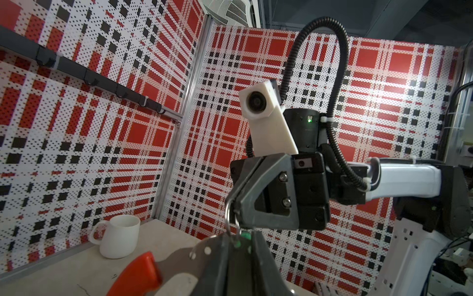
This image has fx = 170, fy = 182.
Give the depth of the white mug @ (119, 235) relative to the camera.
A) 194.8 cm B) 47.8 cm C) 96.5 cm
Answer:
B
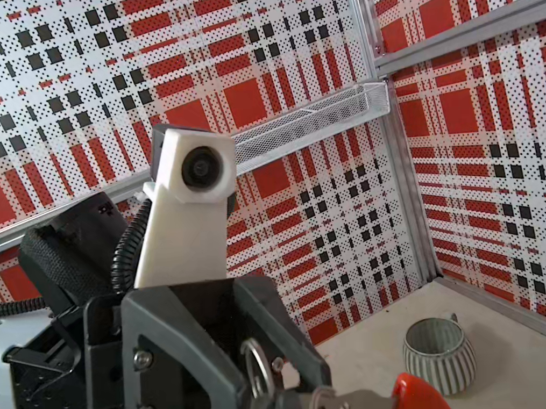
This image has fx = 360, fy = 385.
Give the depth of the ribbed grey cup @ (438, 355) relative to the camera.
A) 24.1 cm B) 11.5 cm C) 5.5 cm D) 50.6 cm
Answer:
D
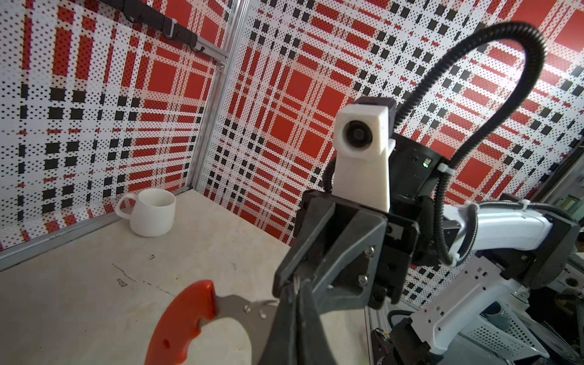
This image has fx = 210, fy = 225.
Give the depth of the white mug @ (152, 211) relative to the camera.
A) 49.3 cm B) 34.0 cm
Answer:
A
